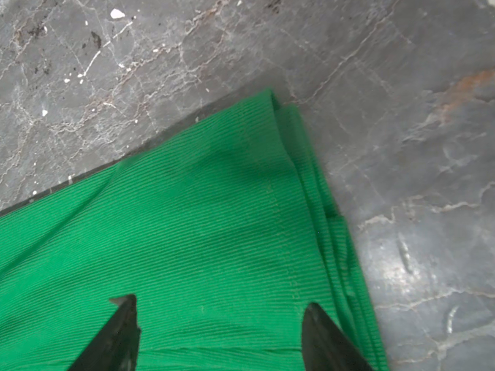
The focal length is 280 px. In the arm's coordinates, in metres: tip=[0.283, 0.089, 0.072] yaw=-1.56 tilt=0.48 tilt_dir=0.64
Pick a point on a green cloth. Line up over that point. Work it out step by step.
Green cloth: pixel (209, 227)
Going straight down, the gripper lands at: (250, 249)
Error right in the image ≈ -0.023 m
Error up in the image ≈ 0.008 m
Image right, in the arm's axes = (cos(yaw), sin(yaw)) = (cos(-1.56), sin(-1.56)) = (0.011, -1.000)
Image up, in the arm's axes = (-sin(yaw), cos(yaw)) = (1.000, 0.011)
Move = error right × image right + error up × image up = -0.023 × (0.011, -1.000) + 0.008 × (1.000, 0.011) = (0.008, 0.023) m
New position = tip + move = (0.283, 0.089) + (0.008, 0.023) = (0.291, 0.112) m
Length of the move = √(0.008² + 0.023²) = 0.024 m
Lined up to begin with (within 0.02 m)? 0.024 ≥ 0.02, so no
